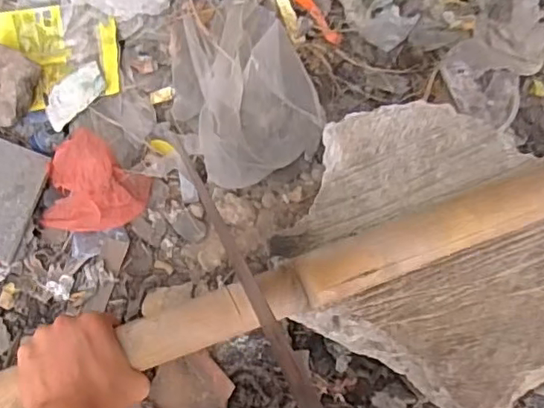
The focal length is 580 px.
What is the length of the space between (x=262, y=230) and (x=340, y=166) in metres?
0.110

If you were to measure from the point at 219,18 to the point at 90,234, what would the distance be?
0.944 ft

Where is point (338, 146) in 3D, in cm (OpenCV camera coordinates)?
(5.7, -5.1, 59.7)

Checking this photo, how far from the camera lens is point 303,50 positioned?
70.2 centimetres

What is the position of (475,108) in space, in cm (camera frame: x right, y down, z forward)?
(20.1, -9.2, 68.4)

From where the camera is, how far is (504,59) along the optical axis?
69.5 cm

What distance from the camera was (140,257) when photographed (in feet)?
2.087

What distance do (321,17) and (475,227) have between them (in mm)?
309

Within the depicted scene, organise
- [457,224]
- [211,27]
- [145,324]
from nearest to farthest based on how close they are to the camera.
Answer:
[145,324], [457,224], [211,27]

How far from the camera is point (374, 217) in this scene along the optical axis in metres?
0.591

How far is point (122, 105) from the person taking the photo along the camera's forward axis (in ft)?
2.177

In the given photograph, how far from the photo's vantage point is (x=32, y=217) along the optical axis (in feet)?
2.052

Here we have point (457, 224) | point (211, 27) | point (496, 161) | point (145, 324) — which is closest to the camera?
point (145, 324)

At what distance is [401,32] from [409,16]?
1.8cm

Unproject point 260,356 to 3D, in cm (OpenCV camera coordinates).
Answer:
(-1.5, 15.8, 59.1)

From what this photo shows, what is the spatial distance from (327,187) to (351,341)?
0.150m

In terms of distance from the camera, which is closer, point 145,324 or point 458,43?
point 145,324

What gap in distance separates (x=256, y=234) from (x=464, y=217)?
205 mm

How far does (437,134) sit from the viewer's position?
24.05 inches

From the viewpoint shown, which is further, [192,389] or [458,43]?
[458,43]

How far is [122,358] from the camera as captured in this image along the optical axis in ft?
1.551

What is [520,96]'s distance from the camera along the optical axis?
709 mm
